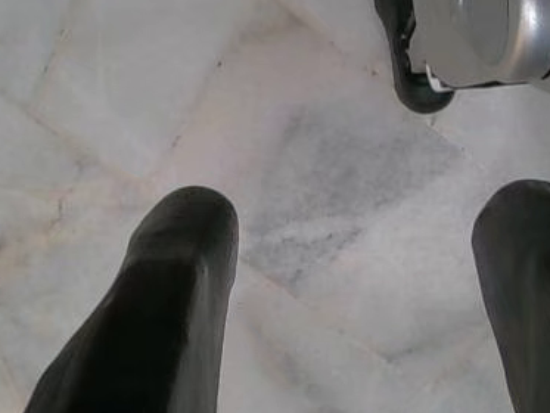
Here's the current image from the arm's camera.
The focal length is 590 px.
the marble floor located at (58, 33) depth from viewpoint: 23.3 in
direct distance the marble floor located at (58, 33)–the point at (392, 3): 12.8 in
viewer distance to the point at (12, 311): 28.2 in
